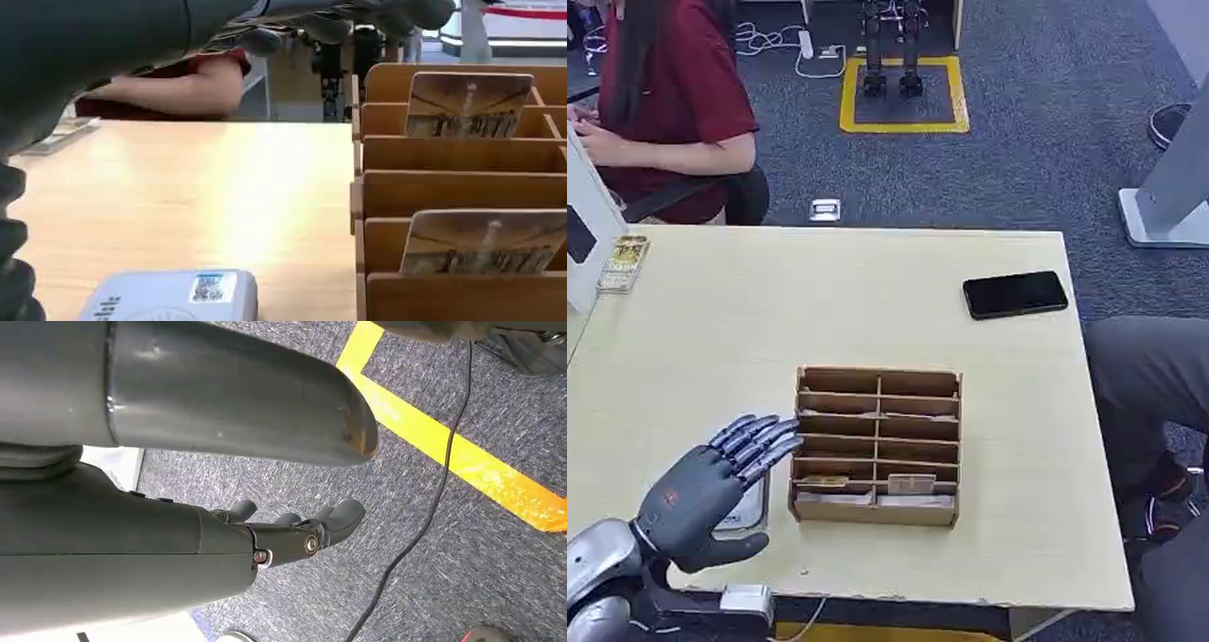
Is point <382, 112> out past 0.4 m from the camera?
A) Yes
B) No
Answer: B
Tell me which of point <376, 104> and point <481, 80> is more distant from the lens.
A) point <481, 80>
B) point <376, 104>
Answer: B
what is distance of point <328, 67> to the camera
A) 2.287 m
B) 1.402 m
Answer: A
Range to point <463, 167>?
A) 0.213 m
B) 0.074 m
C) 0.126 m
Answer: A
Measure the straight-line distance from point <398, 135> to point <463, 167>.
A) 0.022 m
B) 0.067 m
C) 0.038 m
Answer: C
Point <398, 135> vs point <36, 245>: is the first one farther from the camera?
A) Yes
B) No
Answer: B
